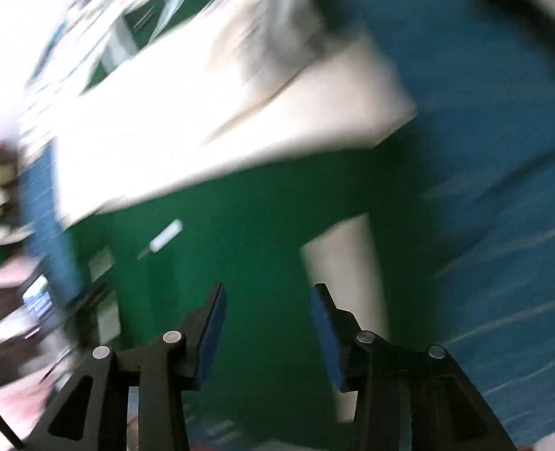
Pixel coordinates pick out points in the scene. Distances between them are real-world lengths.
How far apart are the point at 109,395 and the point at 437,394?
92 mm

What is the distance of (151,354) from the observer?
62mm

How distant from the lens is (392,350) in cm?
6.9

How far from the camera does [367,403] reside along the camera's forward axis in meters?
0.049

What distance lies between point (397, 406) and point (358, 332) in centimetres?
3.5

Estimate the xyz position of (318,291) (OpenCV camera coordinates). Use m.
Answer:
(0.019, 0.030, 0.110)

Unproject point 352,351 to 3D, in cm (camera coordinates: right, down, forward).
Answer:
(2.5, 4.2, 7.2)

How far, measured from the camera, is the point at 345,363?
2.64 inches

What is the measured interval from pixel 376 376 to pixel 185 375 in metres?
0.055

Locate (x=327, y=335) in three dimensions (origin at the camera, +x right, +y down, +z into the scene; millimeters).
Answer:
(19, 42, 86)

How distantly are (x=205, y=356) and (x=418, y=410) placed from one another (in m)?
0.068

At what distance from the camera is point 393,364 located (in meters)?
0.062

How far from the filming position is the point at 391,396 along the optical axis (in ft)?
0.160

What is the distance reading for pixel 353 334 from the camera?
7.9cm

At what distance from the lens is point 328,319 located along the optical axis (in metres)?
0.090

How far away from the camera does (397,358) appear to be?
6.5 centimetres

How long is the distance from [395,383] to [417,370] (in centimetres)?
1.2

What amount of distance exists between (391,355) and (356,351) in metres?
0.012
